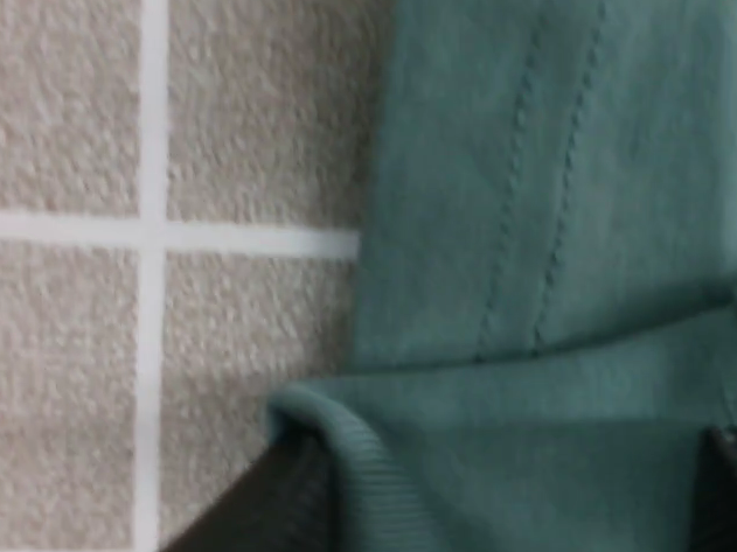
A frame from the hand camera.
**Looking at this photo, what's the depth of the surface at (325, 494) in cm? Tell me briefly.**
Approximately 10.7 cm.

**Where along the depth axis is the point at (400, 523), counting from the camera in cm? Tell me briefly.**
Roughly 11.5 cm.

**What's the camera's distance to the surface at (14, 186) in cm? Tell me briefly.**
Roughly 11.6 cm.

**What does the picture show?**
A blurry close-up of green fabric with stitched lines and a fold, lying on a beige surface with a white grid, with dark shapes at the bottom edge that are probably gripper fingers.

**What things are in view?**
Green stitched fabric, beige surface with white grid lines, dark gripper parts

